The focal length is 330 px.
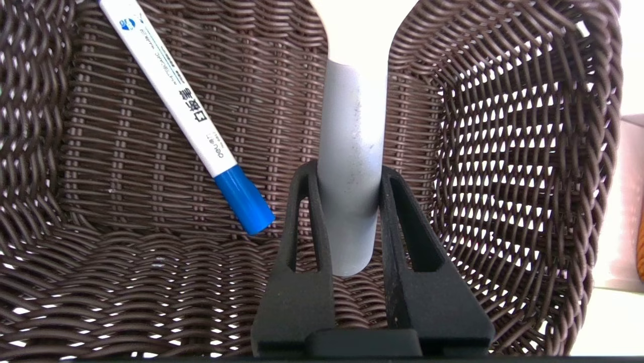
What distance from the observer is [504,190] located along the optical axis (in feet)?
0.651

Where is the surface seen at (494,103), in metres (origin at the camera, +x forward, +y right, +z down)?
(0.206, 0.111, -0.051)

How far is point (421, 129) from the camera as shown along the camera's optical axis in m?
0.237

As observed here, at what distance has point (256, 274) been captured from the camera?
0.172 m

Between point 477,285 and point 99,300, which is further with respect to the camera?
point 477,285

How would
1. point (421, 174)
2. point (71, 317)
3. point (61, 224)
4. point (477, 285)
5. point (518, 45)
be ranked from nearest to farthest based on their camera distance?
point (71, 317)
point (61, 224)
point (518, 45)
point (477, 285)
point (421, 174)

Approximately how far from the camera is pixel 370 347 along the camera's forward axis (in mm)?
83

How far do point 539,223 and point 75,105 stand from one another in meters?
0.258

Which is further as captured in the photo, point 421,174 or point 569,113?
point 421,174

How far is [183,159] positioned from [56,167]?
6.0cm

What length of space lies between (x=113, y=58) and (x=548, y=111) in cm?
24.1

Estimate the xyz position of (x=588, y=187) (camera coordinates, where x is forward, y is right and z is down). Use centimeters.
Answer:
(16.2, 13.5, 0.2)

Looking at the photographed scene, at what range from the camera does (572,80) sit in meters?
0.169

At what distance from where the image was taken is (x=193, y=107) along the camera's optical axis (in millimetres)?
177

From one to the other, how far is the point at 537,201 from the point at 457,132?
0.073 m

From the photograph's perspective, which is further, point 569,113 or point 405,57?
point 405,57

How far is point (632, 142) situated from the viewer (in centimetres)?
33.7

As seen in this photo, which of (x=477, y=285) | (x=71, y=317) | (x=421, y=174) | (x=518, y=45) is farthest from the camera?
(x=421, y=174)

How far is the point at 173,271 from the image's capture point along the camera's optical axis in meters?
0.157

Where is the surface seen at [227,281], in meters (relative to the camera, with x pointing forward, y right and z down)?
(0.160, -0.046, 0.048)

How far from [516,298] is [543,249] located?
0.032m

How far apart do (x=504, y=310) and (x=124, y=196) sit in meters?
0.219

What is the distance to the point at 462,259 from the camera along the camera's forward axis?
219mm
